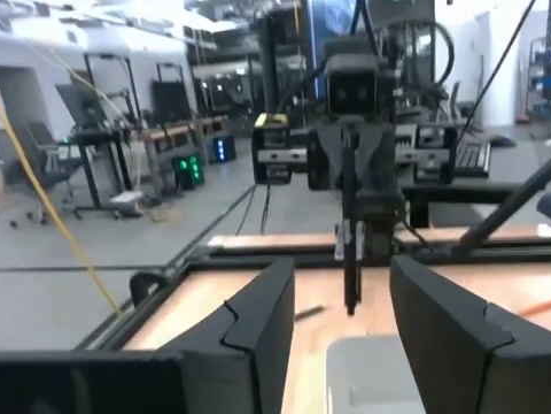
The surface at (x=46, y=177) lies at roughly 4.31 m from the camera.
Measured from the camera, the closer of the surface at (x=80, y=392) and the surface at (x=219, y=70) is the surface at (x=80, y=392).
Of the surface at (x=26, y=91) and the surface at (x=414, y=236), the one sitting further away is the surface at (x=26, y=91).
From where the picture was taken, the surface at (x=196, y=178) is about 4.91 m away.
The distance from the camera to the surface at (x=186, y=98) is 5.22 m.
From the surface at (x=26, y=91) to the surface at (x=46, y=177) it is 1.19 m.
